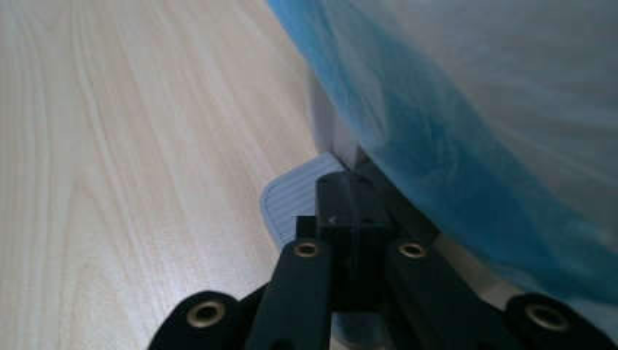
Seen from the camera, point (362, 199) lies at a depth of 8.4cm.
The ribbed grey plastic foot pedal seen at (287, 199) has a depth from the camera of 10.0cm.
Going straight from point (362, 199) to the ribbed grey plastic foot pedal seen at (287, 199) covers 2.6cm.
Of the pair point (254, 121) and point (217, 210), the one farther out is point (254, 121).
